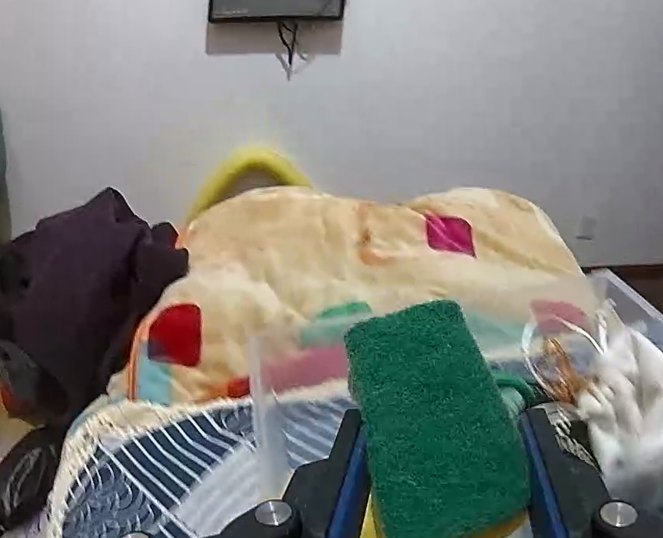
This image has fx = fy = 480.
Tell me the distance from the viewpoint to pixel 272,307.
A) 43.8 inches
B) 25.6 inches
B

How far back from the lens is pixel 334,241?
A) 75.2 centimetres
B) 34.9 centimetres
A

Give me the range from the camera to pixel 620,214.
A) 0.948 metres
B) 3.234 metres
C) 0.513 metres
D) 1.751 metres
D

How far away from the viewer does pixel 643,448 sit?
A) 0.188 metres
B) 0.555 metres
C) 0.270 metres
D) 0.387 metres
A

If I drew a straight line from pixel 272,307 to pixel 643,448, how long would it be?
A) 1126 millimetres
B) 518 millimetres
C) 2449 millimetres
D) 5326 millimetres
B

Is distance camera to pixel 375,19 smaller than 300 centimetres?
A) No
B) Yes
B

